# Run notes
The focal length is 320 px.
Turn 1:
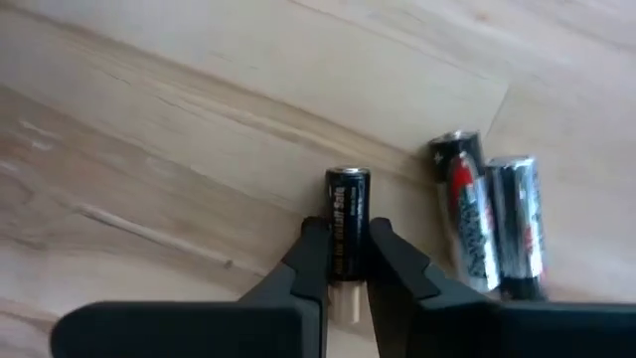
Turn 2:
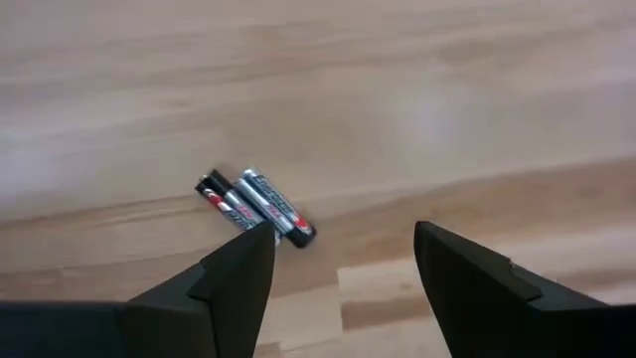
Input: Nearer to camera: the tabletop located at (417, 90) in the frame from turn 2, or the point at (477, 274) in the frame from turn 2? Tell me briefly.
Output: The point at (477, 274) in the frame from turn 2 is closer to the camera.
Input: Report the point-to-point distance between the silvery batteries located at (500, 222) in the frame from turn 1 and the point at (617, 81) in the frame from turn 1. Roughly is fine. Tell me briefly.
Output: It's about 6 cm.
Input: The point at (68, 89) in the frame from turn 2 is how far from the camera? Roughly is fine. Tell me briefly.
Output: That's 15 cm.
